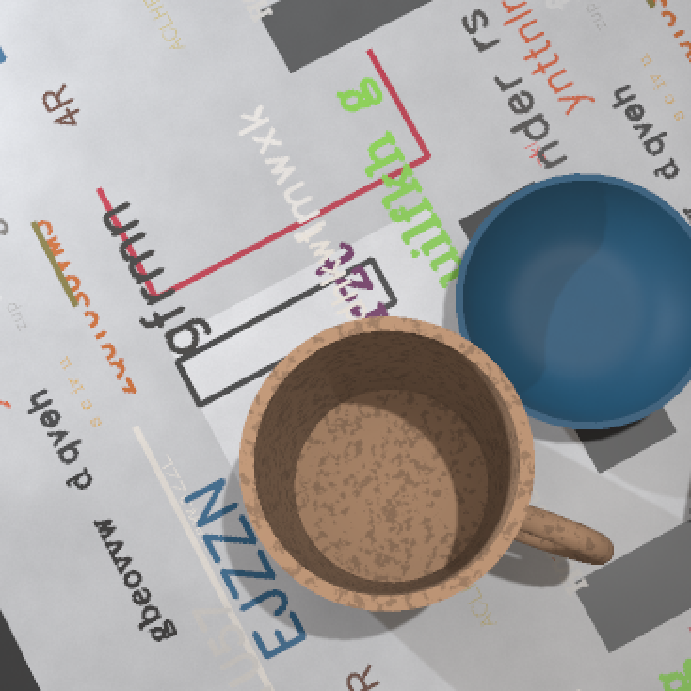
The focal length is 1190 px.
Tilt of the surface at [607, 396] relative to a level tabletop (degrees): 42
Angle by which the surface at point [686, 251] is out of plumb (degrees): 30
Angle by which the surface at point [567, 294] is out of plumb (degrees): 90
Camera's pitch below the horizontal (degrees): 79
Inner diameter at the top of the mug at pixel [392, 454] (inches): 3.5
